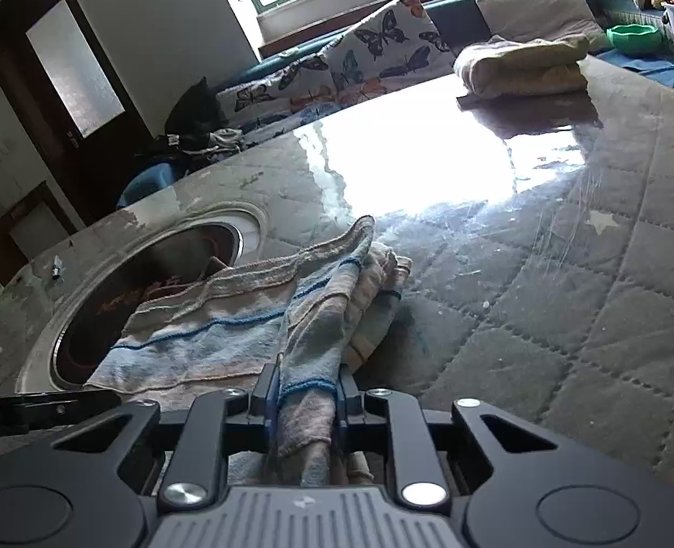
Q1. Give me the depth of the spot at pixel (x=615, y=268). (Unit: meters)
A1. 0.176 m.

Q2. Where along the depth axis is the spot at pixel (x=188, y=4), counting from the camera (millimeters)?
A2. 1737 mm.

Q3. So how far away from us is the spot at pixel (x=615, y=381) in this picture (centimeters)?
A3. 13.5 cm.

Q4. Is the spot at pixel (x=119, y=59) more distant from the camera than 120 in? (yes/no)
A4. No.

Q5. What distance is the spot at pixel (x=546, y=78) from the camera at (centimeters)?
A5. 36.9 cm.

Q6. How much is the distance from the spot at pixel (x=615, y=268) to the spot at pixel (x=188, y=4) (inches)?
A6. 91.2 in.

